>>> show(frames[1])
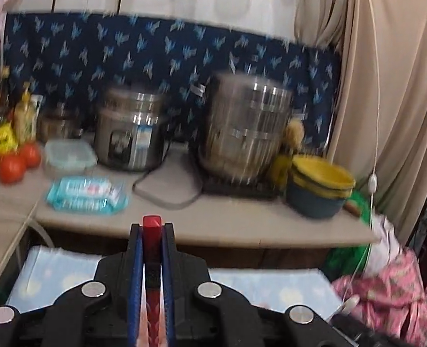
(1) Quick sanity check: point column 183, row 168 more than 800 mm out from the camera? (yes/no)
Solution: Yes.
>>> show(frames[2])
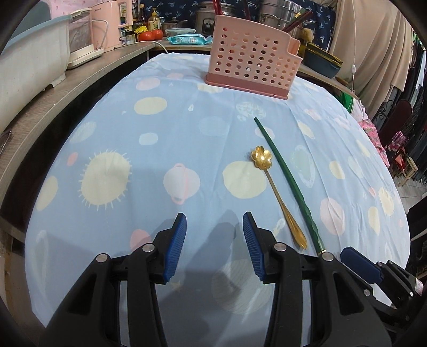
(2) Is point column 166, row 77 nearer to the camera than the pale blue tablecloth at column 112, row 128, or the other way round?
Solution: pale blue tablecloth at column 112, row 128
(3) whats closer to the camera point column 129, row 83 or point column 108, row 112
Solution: point column 108, row 112
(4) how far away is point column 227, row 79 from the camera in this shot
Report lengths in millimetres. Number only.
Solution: 283
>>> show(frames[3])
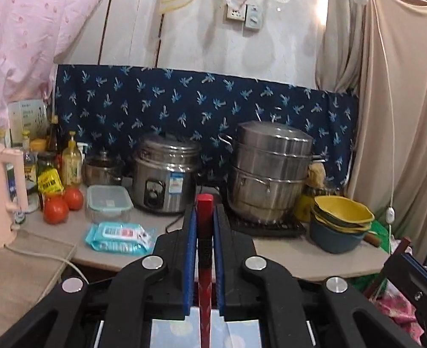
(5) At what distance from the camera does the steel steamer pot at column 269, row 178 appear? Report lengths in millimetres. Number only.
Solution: 818
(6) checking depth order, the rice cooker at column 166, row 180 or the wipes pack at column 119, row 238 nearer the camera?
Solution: wipes pack
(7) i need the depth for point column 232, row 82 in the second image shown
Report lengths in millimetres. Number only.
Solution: 287
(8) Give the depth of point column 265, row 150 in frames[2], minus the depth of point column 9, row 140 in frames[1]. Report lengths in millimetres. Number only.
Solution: -607
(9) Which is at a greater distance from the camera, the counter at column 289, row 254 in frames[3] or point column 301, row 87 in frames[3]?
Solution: point column 301, row 87 in frames[3]
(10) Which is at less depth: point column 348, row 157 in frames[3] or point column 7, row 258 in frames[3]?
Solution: point column 7, row 258 in frames[3]
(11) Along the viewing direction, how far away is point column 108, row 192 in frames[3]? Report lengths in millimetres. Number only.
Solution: 859
